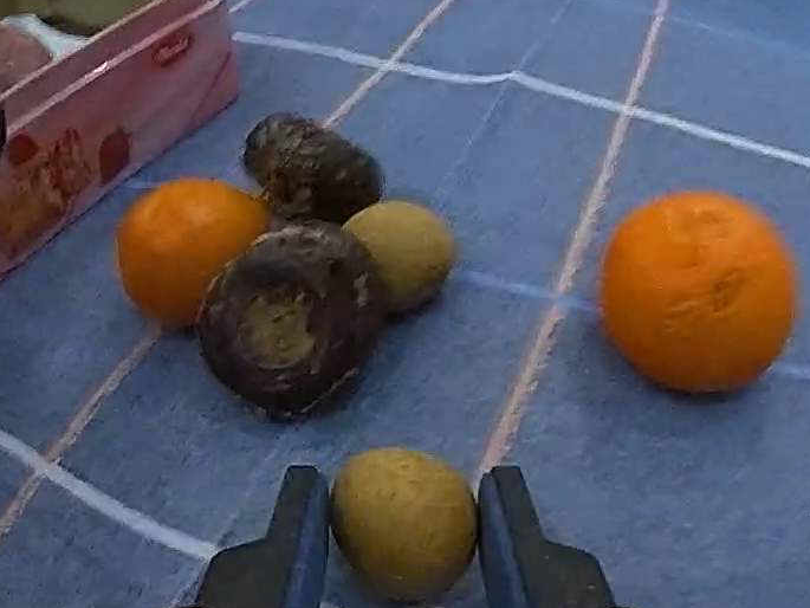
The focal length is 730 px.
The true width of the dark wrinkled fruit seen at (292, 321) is 4.0 cm.
